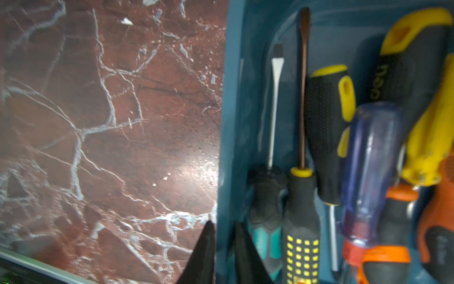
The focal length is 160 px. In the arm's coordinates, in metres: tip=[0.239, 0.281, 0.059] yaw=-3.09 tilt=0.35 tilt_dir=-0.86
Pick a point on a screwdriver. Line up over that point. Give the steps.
Screwdriver: at (330, 104)
Spot straight below the gripper: (223, 230)
Gap right in the picture ≈ 0.056 m
Gap up in the picture ≈ 0.069 m
Picture right, in the arm's axes = (cos(yaw), sin(yaw)) = (cos(-3.09), sin(-3.09)) = (-0.999, -0.052)
Picture up, in the arm's axes = (-sin(yaw), cos(yaw)) = (0.052, -0.999)
Move = gap right · picture right + gap up · picture up = 0.056 · (-0.999, -0.052) + 0.069 · (0.052, -0.999) = (-0.052, -0.072) m
Target = tip + move = (0.239, 0.281) + (-0.052, -0.072) = (0.187, 0.209) m
Distance to move = √((-0.052)² + (-0.072)²) = 0.089 m
Lined up before the move (within 0.02 m)? 0.089 ≥ 0.02, so no
